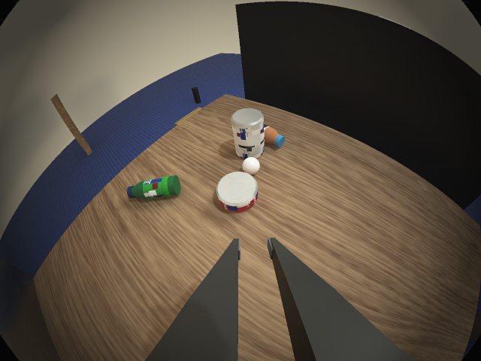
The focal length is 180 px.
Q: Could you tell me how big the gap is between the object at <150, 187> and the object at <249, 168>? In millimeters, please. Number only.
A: 154
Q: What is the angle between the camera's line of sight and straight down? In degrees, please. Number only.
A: 38
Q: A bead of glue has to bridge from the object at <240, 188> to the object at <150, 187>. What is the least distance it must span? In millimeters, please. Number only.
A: 93
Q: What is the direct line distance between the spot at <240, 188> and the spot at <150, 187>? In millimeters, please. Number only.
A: 202
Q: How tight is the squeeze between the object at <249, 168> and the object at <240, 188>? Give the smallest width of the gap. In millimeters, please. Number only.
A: 11
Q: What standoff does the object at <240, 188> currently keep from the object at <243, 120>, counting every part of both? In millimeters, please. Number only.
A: 62
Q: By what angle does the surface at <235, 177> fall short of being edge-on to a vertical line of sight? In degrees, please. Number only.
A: 90
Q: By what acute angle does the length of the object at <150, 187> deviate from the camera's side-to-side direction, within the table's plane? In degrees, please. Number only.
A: 6
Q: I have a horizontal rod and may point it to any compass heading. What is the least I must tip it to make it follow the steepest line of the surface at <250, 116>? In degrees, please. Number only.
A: 0
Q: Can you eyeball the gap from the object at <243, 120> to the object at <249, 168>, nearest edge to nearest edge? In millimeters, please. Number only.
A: 15
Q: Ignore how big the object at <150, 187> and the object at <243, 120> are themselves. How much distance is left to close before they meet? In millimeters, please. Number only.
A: 158
